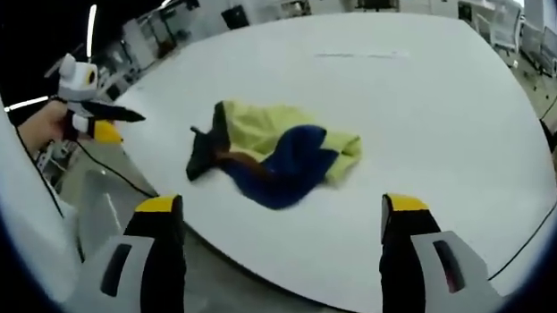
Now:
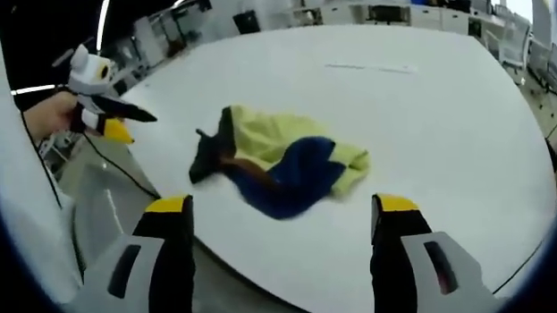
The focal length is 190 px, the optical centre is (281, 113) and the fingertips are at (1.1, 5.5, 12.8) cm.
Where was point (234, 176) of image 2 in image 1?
[230, 170]
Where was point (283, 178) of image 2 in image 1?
[277, 167]
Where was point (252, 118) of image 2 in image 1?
[244, 111]
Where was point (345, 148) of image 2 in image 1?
[337, 135]
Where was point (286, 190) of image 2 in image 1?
[280, 179]
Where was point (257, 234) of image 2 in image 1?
[255, 226]
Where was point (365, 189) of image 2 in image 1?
[359, 174]
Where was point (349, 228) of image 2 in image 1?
[345, 214]
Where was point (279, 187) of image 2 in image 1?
[273, 177]
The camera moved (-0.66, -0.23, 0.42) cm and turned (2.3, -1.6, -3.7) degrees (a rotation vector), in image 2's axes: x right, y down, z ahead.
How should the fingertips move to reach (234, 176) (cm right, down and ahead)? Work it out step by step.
In image 1: (230, 170)
Lens distortion: small
With the camera's turn undone = (230, 170) rotated by (-2.3, 1.6, 3.7) degrees = (231, 175)
Shift in x = 231 - 234 = -3 px, too small to triangulate
Depth: about 30.0 cm
Right of the camera: about -7.8 cm
Down from the camera: about 10.5 cm
Offset = (right, down, depth) - fingertips = (-7.8, 10.5, 30.0) - (1.1, 5.5, 12.8) = (-8.9, 5.0, 17.2) cm
If I closed now, would that point be between the fingertips? no
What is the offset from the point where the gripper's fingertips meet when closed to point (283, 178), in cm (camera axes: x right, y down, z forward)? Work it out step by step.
In image 1: (277, 167)
Lens distortion: small
With the camera's turn undone = (277, 167) rotated by (-2.3, 1.6, 3.7) degrees = (279, 175)
Shift in x = 279 - 283 = -4 px, too small to triangulate
Depth: about 23.9 cm
Right of the camera: about 0.4 cm
Down from the camera: about 8.5 cm
Offset = (right, down, depth) - fingertips = (0.4, 8.5, 23.9) - (1.1, 5.5, 12.8) = (-0.7, 3.0, 11.1) cm
If I closed now, would that point be between the fingertips? no
